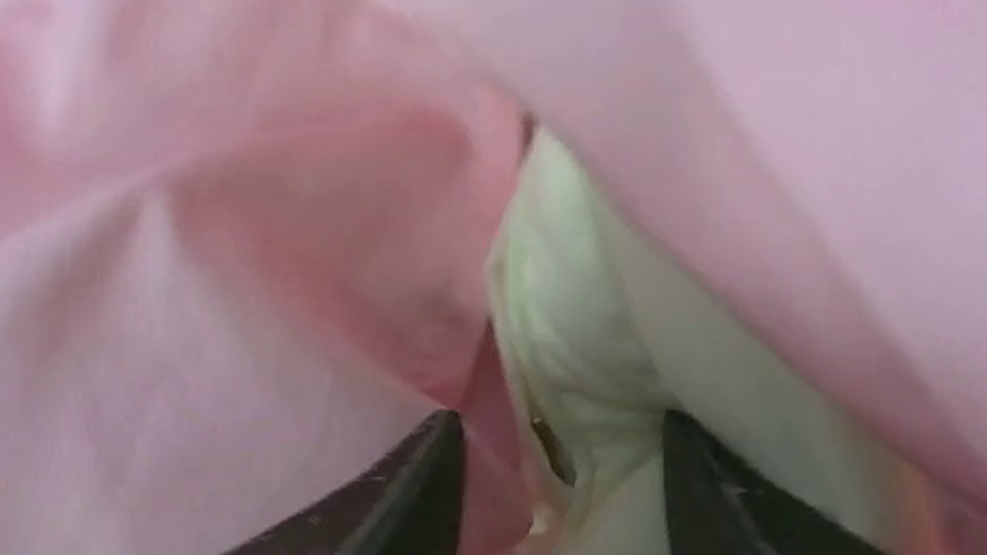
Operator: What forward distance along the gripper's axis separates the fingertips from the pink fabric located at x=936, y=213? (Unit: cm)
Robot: 1.6cm.
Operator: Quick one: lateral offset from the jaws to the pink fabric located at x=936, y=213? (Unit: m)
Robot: Right by 0.058m.
